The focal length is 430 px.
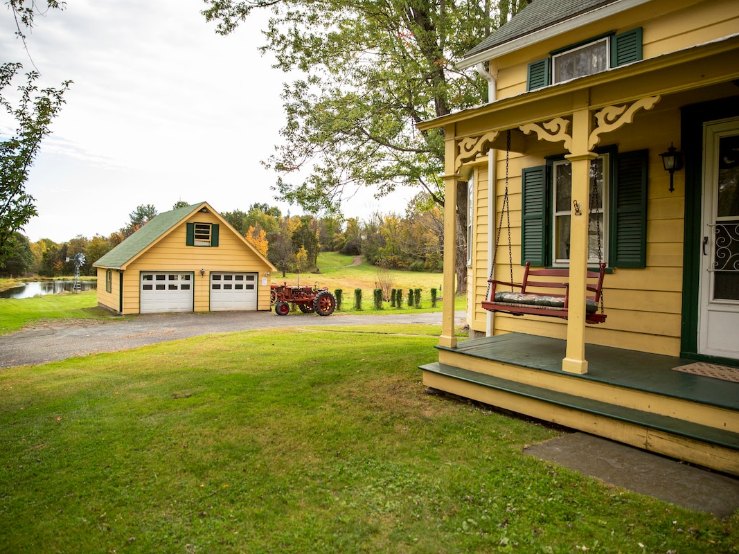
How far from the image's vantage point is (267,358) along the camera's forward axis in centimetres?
766

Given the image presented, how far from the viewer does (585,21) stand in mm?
5789

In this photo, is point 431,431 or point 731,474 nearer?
point 731,474

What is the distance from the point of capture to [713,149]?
448 centimetres

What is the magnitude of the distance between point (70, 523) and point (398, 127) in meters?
13.1

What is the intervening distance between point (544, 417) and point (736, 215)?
9.28 ft

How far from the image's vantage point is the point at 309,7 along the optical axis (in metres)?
12.7

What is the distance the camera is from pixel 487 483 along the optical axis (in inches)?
115

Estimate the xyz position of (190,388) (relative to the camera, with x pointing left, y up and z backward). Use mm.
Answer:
(2318, -1443, -5571)

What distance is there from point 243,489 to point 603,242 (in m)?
4.88

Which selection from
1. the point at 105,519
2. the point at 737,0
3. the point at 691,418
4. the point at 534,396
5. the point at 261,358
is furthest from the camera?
the point at 261,358

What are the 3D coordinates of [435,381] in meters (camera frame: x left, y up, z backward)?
(-0.76, -1.21, -4.99)

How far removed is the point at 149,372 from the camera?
266 inches

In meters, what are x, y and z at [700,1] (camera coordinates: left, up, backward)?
(-3.84, 3.20, -5.03)

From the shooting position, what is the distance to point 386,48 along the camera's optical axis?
13173mm

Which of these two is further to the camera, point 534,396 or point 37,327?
point 37,327

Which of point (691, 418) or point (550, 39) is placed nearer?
point (691, 418)

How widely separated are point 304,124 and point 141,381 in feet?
30.3

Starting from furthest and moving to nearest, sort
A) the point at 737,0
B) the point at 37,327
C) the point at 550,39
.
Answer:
the point at 37,327 > the point at 550,39 > the point at 737,0

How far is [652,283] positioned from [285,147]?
1064 centimetres

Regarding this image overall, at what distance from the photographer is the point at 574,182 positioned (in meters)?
4.06

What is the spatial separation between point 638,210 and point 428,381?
10.4 feet

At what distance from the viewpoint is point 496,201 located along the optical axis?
6.74 m
